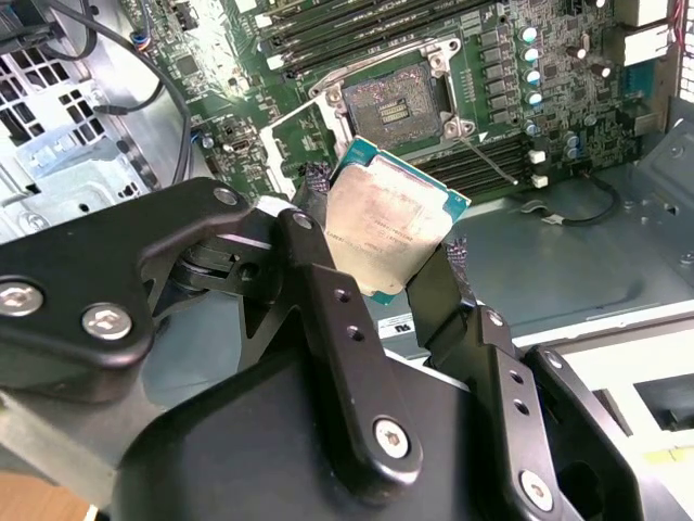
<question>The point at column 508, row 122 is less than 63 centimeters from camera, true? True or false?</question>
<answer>true</answer>
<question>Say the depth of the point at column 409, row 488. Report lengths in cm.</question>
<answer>I'd estimate 6.3 centimeters.</answer>
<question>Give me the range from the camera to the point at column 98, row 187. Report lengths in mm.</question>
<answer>About 246 millimeters.</answer>
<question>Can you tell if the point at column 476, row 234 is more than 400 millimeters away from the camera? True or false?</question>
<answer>false</answer>
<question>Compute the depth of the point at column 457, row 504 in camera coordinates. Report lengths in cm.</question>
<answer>It's roughly 6.6 centimeters from the lens.</answer>
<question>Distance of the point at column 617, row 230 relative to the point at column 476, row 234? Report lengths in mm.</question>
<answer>About 88 millimeters, straight-line.</answer>
